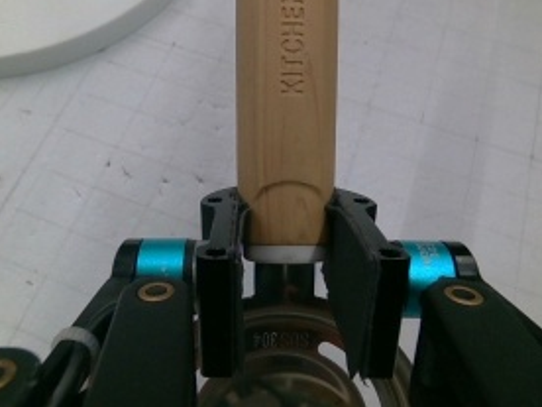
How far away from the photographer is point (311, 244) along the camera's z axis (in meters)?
0.086

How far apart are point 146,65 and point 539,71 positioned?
7.23 inches

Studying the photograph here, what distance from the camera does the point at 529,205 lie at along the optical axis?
0.180 m

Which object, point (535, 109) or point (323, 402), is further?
point (535, 109)

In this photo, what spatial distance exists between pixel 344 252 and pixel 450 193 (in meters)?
0.116

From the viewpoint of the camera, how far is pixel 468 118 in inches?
7.65

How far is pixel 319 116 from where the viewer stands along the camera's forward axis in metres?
0.083

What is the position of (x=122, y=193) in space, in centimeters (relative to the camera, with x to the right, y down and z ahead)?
(-6.0, -0.4, 16.8)

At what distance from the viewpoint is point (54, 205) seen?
0.164 m

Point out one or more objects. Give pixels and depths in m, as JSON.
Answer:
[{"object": "handle", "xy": [285, 95], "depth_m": 0.082}]

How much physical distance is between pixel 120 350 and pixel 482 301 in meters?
0.053

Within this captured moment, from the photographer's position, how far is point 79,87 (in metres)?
0.186

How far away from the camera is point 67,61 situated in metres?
0.190

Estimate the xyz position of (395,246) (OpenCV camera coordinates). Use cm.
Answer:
(2.1, 0.7, 7.3)

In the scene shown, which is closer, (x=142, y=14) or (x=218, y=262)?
(x=218, y=262)

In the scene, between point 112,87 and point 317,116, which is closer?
point 317,116

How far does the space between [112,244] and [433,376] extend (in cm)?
12.7

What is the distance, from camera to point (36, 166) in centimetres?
17.0
